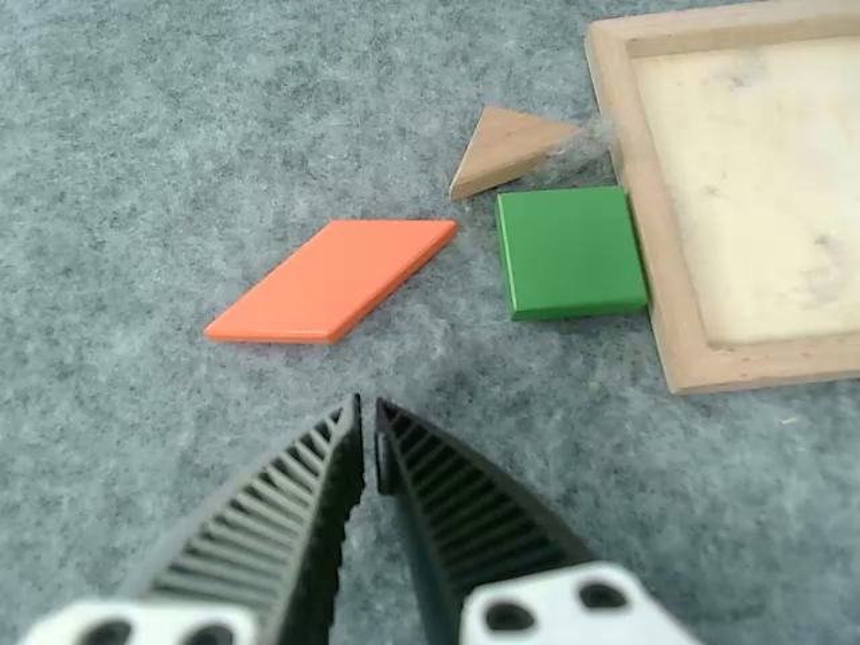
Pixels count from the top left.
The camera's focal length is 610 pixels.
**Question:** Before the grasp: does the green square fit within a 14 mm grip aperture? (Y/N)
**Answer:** N

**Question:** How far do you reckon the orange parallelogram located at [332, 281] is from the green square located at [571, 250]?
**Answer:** 61 mm

